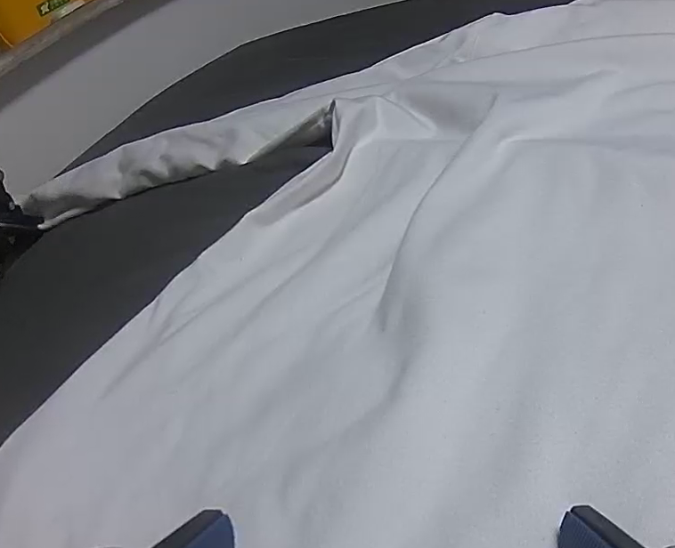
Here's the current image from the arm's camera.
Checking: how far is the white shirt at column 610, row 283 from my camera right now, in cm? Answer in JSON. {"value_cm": 19.8}
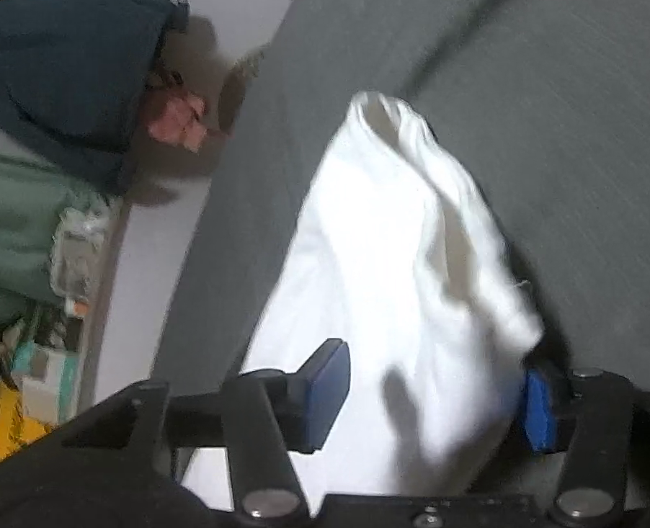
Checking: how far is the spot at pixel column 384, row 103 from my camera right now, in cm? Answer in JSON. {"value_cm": 22.8}
